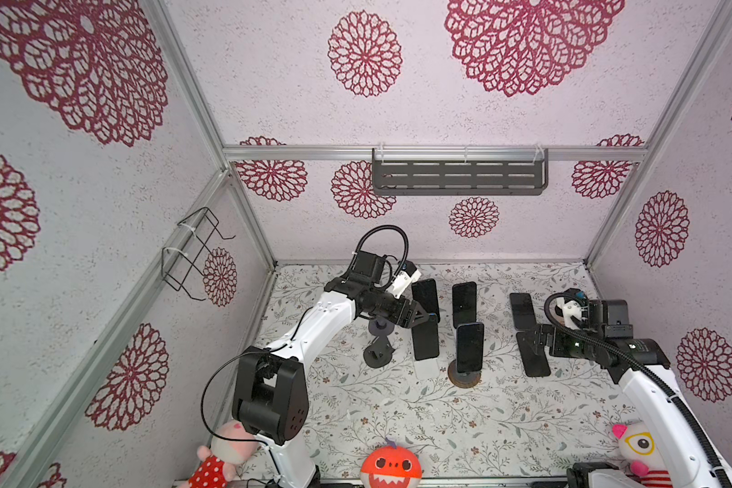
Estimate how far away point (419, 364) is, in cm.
95.2
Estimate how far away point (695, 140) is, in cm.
81.8
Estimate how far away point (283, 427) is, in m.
0.48
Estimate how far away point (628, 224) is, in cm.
108.1
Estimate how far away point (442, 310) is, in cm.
110.8
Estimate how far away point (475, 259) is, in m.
1.28
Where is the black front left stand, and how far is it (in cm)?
(380, 352), 94.6 cm
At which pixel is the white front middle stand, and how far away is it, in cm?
(427, 369), 95.8 cm
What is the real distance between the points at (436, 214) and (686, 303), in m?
0.74
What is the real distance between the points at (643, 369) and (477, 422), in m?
0.46
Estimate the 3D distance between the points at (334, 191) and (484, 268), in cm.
58.2
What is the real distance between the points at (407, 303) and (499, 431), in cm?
41.3
